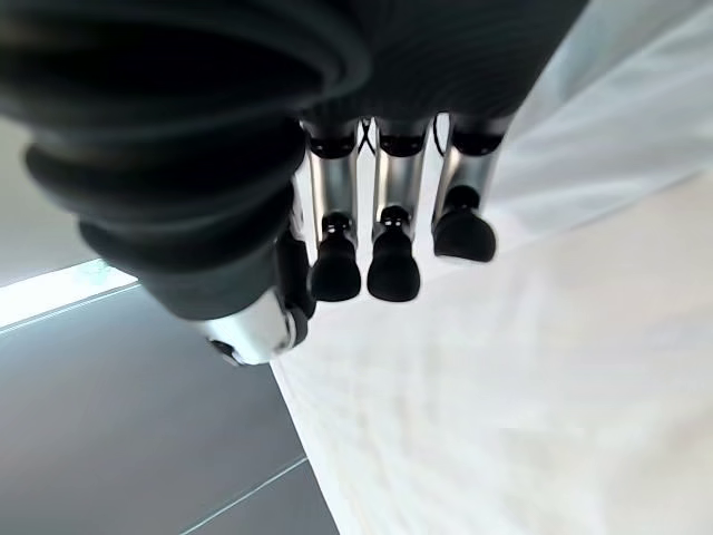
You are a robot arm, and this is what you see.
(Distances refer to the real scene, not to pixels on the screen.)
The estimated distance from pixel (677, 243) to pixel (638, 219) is 0.6 inches.
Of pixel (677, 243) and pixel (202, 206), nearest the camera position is pixel (202, 206).
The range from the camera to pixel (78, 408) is 55.4 inches.
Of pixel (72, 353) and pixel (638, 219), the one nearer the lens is pixel (638, 219).
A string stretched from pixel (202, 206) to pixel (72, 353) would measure 67.9 inches.
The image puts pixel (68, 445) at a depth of 54.4 inches.
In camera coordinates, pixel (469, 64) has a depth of 2.5 inches.
